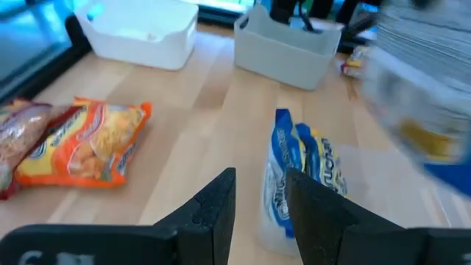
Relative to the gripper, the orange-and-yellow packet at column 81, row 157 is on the left.
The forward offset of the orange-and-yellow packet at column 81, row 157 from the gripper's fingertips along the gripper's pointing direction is 15 centimetres.
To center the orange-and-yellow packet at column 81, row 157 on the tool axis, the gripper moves 19 centimetres left and 6 centimetres down.
